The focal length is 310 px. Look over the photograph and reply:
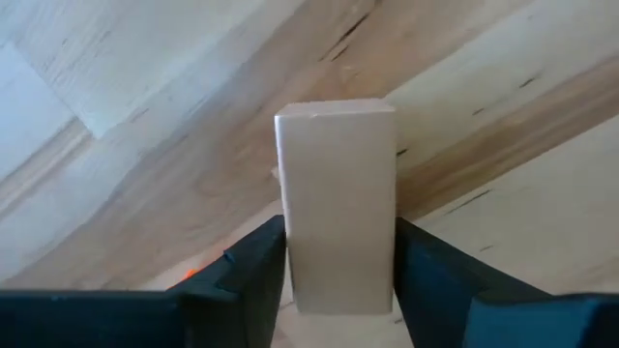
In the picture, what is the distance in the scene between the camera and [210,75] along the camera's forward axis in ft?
0.339

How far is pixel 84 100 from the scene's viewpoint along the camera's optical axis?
0.110m

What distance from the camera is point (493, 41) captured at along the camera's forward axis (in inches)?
3.64

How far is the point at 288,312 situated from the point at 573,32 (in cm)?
13.8

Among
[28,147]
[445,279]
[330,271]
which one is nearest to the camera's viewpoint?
[445,279]

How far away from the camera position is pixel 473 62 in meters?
0.095

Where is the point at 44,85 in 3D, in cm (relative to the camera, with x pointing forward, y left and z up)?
(11.0, 9.5, 3.2)

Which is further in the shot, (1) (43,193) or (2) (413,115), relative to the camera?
(1) (43,193)

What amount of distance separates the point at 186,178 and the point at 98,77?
4.5cm

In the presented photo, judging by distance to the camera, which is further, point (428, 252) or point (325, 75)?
point (325, 75)

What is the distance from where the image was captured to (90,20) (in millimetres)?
101

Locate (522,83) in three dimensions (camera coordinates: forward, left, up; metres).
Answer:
(0.095, -0.065, 0.029)

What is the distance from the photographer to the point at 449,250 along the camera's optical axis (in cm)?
7.8

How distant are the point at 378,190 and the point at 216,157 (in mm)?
60

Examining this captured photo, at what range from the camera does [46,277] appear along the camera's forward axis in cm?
13.9

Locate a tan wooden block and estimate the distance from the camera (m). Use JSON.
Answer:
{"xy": [338, 194], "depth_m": 0.086}

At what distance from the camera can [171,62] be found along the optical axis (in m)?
0.103

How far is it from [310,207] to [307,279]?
0.97 inches
